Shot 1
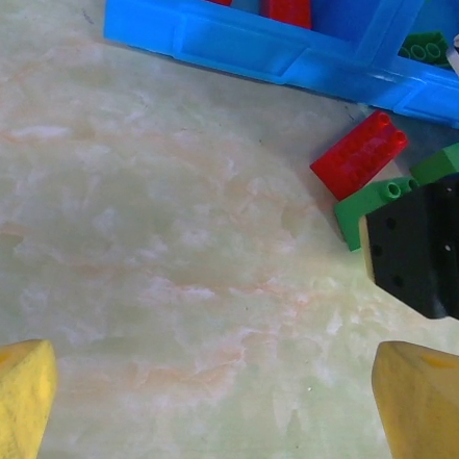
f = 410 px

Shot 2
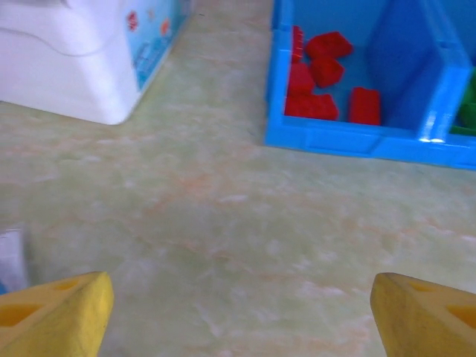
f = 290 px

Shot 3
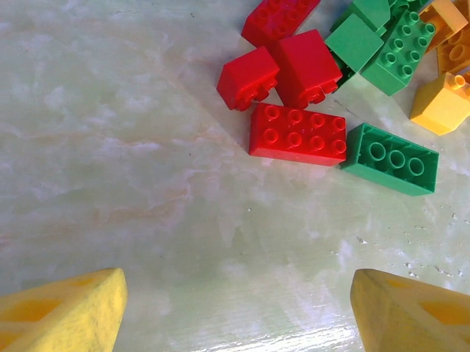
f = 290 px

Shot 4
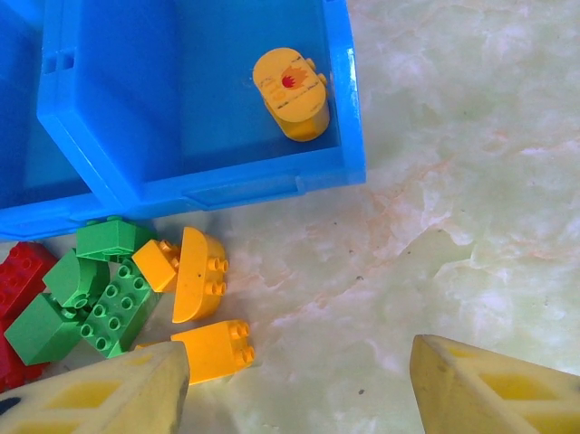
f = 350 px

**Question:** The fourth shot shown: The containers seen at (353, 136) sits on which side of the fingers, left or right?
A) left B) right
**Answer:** B

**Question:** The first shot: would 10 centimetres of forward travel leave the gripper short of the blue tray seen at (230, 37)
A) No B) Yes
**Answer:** B

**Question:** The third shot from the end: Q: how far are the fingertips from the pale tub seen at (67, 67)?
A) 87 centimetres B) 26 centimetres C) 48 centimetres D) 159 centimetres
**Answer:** B

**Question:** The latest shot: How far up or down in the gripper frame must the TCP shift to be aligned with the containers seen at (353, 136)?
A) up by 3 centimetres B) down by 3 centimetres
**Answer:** A

